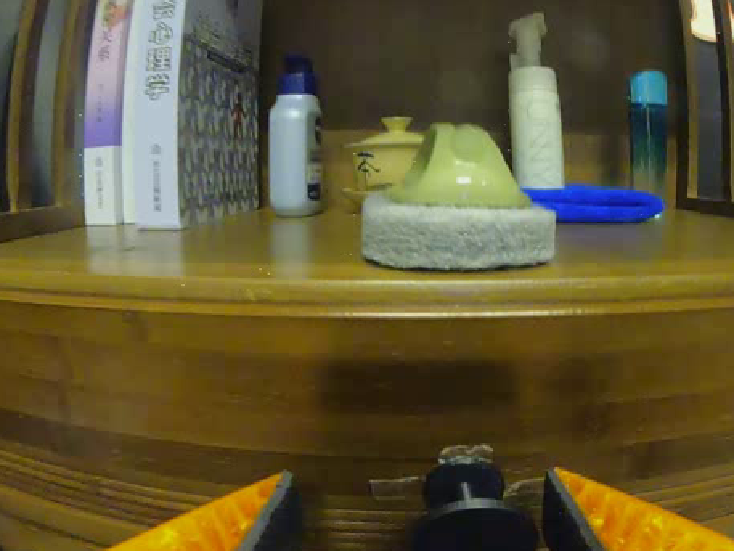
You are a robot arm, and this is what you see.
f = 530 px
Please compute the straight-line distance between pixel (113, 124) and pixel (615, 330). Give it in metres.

approx. 0.355m

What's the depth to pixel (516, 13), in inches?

approx. 17.9in

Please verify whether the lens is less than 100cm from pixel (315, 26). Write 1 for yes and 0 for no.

1

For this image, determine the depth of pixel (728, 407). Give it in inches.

approx. 6.1in

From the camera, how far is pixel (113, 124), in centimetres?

approx. 33.9cm

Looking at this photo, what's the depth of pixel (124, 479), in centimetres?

approx. 18.1cm

